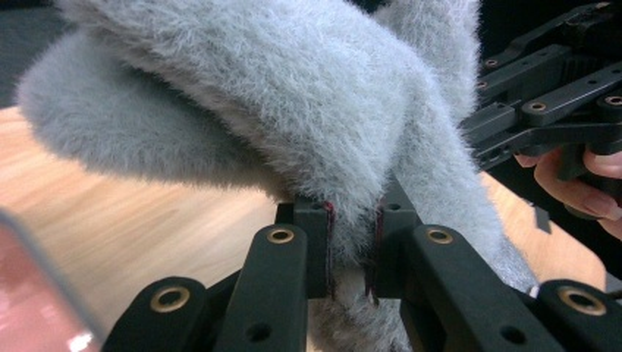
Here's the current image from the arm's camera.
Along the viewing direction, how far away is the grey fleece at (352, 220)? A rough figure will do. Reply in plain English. I'd say 3 inches.
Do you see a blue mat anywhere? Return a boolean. False
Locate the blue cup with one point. The camera can't see the blue cup from here.
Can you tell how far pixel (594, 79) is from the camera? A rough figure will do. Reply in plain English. Roughly 5 inches from the viewpoint.
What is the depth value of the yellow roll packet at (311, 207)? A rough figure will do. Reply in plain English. I don't see a yellow roll packet.
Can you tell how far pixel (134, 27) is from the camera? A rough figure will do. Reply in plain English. Estimated at 3 inches.
